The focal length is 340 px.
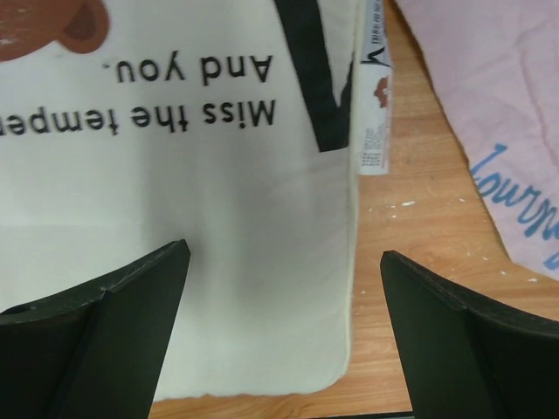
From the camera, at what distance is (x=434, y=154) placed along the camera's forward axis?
228 millimetres

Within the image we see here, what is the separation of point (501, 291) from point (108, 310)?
0.288 meters

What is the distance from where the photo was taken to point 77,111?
0.418ft

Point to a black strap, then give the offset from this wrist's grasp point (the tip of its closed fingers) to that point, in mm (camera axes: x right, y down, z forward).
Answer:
(314, 78), offset (13, -72, -12)

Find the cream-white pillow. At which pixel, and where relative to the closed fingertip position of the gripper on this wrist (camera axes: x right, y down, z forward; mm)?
(218, 218), offset (-28, -16, 1)

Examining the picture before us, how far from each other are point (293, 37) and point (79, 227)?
0.399 ft

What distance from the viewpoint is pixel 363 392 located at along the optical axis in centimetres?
31.0

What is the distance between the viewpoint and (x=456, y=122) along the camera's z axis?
0.714ft

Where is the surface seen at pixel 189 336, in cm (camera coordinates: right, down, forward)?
(-5.0, 6.5, 17.9)

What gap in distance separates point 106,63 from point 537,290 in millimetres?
326

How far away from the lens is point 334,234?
6.62 inches

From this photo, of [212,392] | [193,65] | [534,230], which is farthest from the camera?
[534,230]

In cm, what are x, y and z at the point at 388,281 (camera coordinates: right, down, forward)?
(4.3, 2.8, 14.1)

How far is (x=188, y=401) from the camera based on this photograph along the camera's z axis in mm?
315

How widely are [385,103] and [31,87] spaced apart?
0.480ft

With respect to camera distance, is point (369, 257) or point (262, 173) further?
point (369, 257)

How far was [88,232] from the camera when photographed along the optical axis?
0.151 metres

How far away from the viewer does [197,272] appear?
162 millimetres

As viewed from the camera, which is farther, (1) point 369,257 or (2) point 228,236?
(1) point 369,257

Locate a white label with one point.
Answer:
[374, 96]
